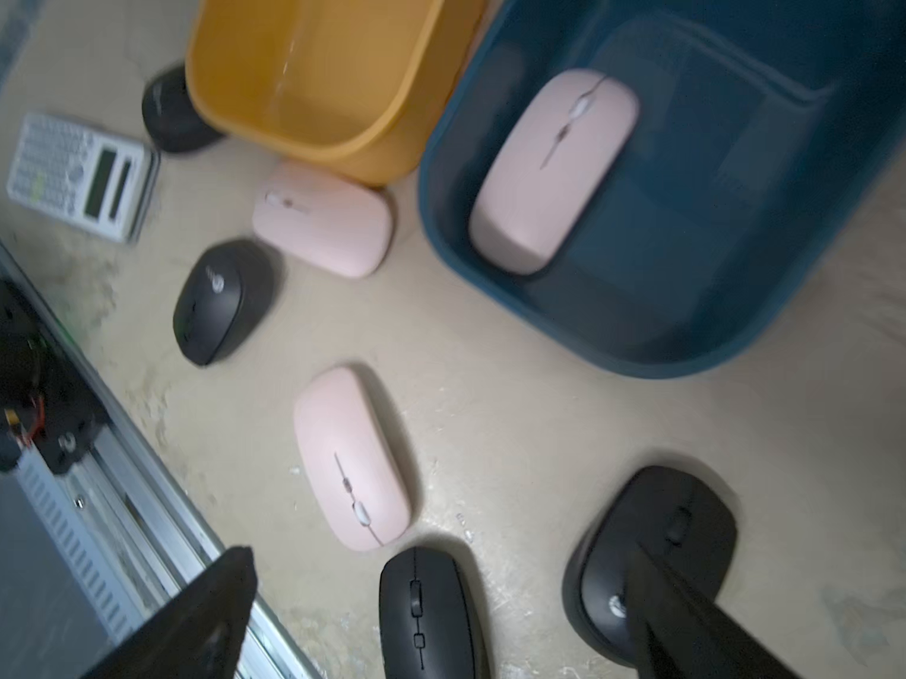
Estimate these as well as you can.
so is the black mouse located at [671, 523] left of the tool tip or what no
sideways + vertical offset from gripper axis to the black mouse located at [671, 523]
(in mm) You'd move 112 mm right and 68 mm down.
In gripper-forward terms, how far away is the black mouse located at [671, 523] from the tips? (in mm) That'd be 78 mm.
